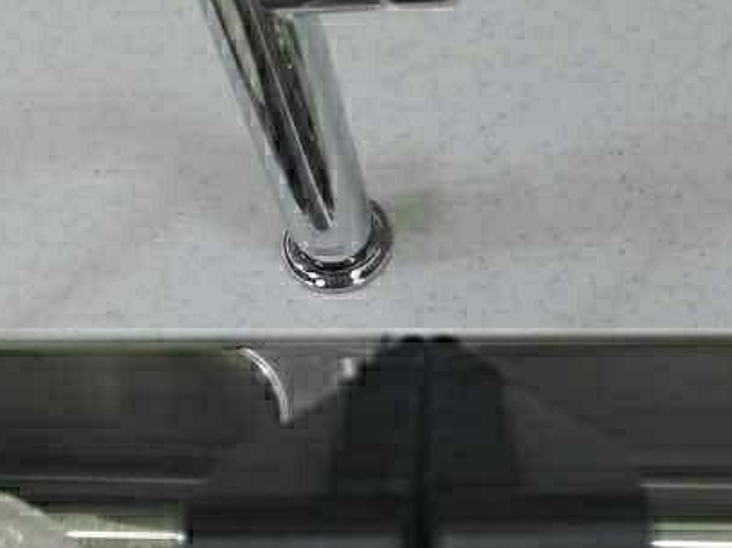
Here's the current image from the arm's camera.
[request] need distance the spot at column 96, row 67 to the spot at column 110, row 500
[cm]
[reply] roughly 24.9 centimeters
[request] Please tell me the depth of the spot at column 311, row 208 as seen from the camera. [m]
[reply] The spot at column 311, row 208 sits about 0.500 meters away.
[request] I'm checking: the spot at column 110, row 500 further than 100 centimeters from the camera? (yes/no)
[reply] no
